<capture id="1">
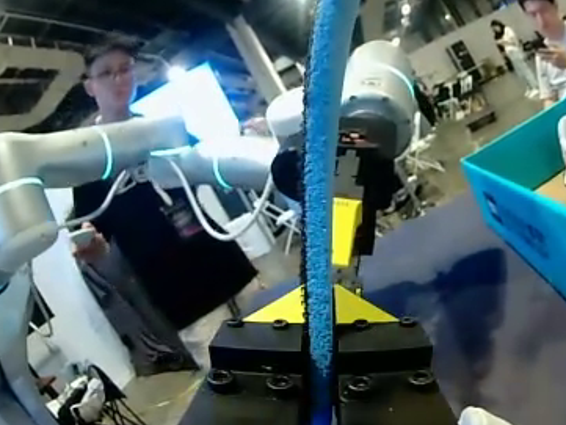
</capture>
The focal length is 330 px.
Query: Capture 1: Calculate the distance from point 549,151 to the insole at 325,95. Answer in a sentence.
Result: The distance of point 549,151 from the insole at 325,95 is about 2.2 feet.
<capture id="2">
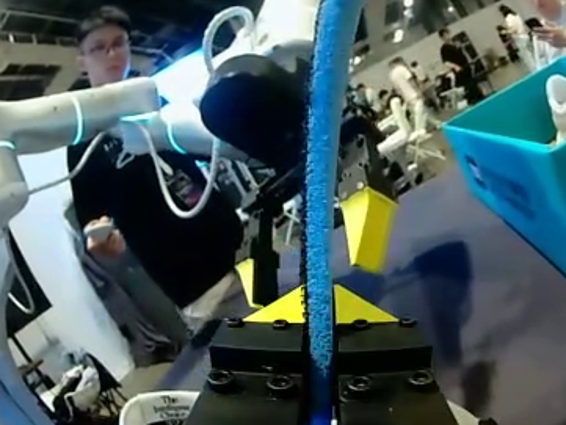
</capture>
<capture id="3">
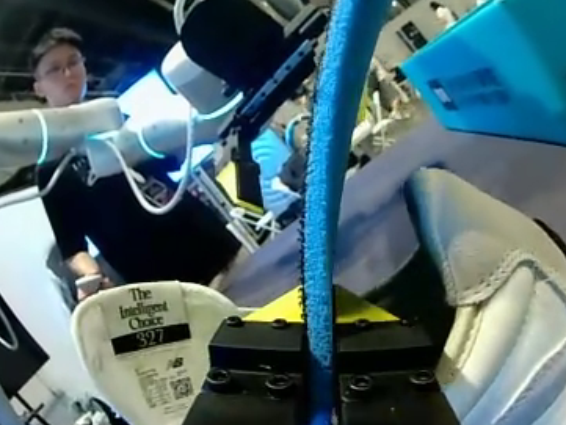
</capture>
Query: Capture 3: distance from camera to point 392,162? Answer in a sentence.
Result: The distance from the camera to point 392,162 is 2.0 feet.
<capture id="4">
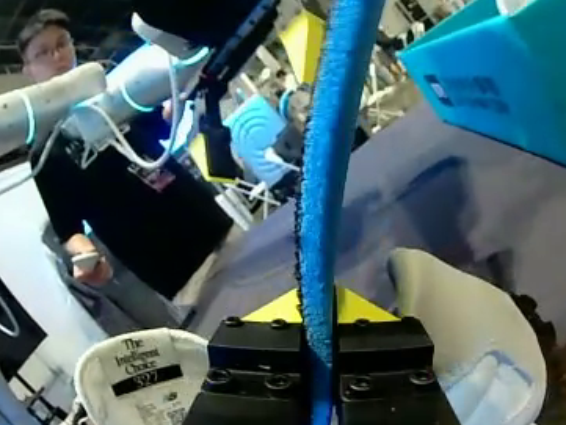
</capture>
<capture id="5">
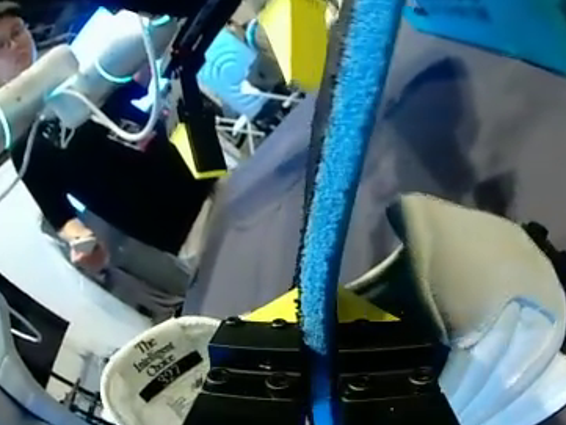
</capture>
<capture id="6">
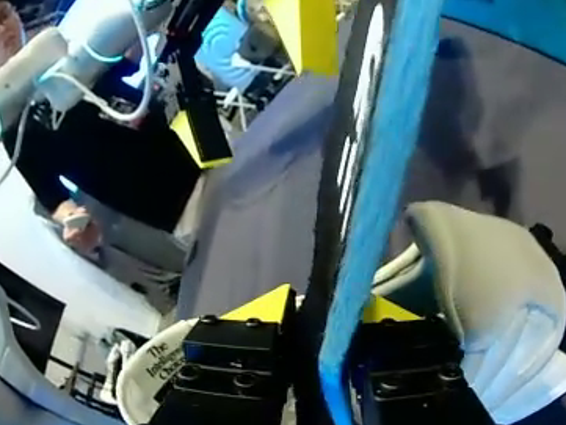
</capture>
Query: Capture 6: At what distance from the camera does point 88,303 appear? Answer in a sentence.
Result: The camera sees point 88,303 at a depth of 8.5 feet.
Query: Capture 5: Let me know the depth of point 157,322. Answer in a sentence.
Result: The camera sees point 157,322 at a depth of 9.9 feet.
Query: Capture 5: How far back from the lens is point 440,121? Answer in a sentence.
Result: Point 440,121 appears at a camera distance of 0.9 feet.
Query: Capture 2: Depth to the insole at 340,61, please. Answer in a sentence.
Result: The camera is separated from the insole at 340,61 by 0.2 feet.
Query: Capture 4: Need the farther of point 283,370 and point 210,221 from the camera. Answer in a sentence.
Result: Between point 210,221 and point 283,370, the one that lies farther from the camera is point 210,221.
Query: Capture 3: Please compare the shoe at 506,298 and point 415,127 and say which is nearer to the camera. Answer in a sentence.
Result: Between point 415,127 and the shoe at 506,298, the nearer to the camera turns out to be the shoe at 506,298.
